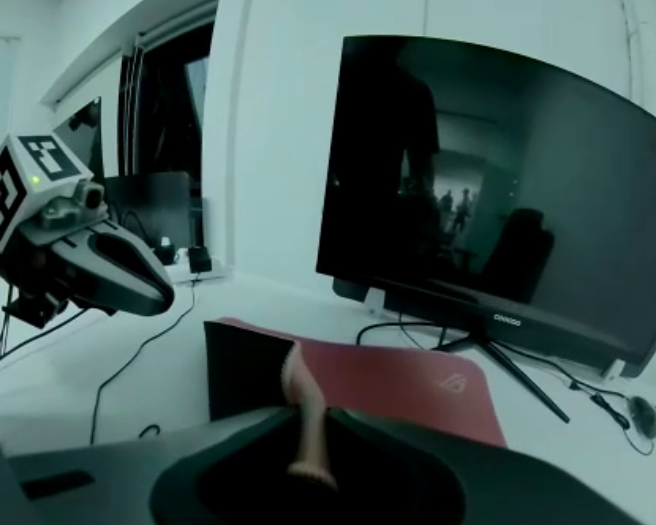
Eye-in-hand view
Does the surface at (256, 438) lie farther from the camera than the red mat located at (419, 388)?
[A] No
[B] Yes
[A] No
